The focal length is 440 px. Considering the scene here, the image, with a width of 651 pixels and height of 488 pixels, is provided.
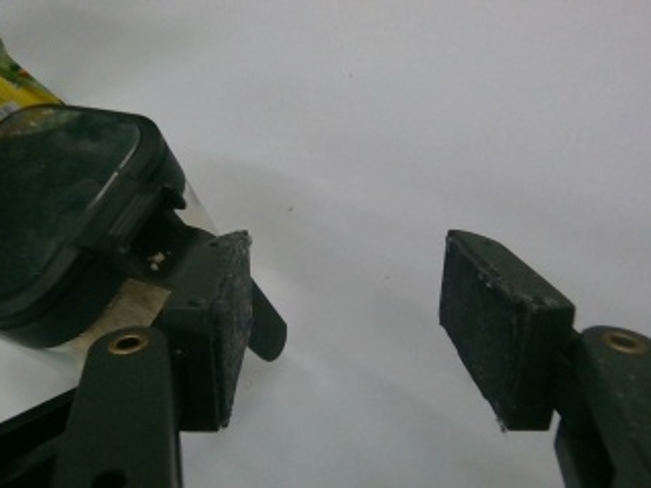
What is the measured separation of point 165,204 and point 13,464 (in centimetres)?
7.6

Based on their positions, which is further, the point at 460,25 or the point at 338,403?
the point at 460,25

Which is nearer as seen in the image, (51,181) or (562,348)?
(562,348)

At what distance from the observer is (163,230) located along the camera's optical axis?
0.392 feet

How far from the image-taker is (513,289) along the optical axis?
76 millimetres

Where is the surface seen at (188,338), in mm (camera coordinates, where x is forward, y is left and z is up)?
(70, 22, -15)

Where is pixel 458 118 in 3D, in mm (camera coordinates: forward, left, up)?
(233, -70, 66)

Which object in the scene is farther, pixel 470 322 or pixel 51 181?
pixel 51 181

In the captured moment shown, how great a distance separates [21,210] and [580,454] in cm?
14.2

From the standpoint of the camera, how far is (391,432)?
15.2 cm

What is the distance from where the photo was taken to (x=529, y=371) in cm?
7.3

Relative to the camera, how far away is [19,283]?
10.9 centimetres

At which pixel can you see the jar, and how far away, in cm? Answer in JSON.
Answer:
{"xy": [25, 234], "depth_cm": 11.6}

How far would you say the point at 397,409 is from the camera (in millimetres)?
155

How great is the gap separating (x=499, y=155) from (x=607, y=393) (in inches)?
6.79

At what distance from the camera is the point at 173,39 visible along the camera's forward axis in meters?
0.346

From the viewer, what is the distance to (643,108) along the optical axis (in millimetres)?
212

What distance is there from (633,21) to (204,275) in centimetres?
28.7
